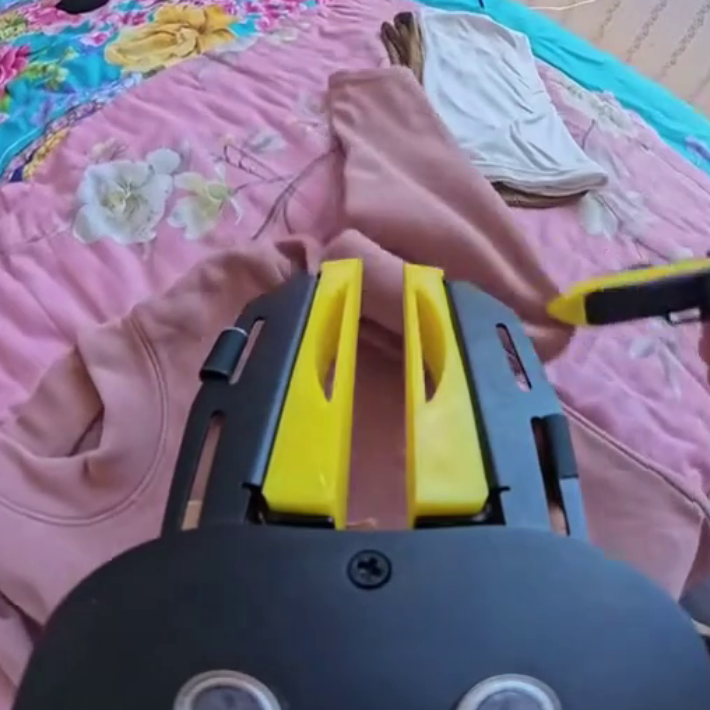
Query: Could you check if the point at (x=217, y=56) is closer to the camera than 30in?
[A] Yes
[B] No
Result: A
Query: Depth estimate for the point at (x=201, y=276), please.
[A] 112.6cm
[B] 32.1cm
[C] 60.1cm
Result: B
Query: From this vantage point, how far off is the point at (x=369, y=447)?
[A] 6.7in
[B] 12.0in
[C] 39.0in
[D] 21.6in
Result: B
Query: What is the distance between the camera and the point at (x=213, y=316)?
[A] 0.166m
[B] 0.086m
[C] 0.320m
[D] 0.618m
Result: C
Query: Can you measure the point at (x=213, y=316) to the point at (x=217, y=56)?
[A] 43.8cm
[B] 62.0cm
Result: A
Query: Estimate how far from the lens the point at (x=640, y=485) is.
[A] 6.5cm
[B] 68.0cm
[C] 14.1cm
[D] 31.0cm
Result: D
